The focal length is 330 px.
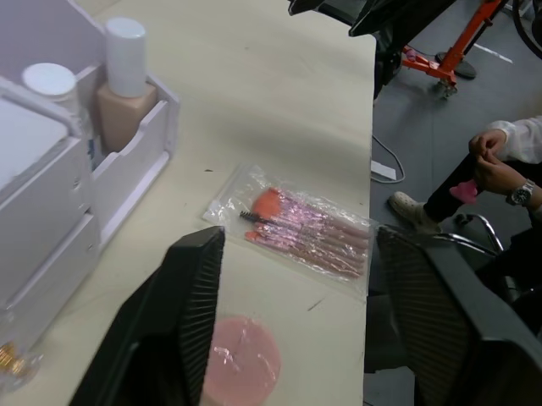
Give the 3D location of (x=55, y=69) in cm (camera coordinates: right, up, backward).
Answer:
(-11.4, 7.0, -17.4)

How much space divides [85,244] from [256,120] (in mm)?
236

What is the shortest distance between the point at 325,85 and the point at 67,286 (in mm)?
409

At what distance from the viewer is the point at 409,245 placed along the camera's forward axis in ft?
0.260

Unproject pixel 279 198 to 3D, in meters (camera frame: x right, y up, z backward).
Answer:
(0.008, 0.003, -0.316)

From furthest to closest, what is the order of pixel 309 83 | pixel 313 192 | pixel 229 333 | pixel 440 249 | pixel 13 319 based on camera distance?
pixel 309 83, pixel 313 192, pixel 229 333, pixel 13 319, pixel 440 249

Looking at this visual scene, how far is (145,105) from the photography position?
252 mm

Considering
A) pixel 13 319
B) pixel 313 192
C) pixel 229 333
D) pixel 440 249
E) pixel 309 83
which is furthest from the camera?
pixel 309 83

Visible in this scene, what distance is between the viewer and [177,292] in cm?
6.4

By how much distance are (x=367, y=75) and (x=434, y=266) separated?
52.9 centimetres

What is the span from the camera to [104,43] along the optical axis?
0.782 feet

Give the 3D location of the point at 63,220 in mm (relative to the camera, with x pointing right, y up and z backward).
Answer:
(-108, -10, -173)

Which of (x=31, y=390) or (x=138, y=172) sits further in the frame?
(x=138, y=172)

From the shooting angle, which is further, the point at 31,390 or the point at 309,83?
the point at 309,83

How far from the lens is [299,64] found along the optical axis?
0.498 metres

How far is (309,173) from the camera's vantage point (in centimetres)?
34.9

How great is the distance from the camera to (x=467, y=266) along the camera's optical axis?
0.226 ft

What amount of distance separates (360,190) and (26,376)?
30.6 centimetres

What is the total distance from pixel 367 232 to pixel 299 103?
0.660 feet

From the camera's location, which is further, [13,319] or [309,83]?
[309,83]

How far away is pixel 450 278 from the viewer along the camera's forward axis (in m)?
0.065

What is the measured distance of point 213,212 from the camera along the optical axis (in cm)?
28.7

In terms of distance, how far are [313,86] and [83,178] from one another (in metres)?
0.365
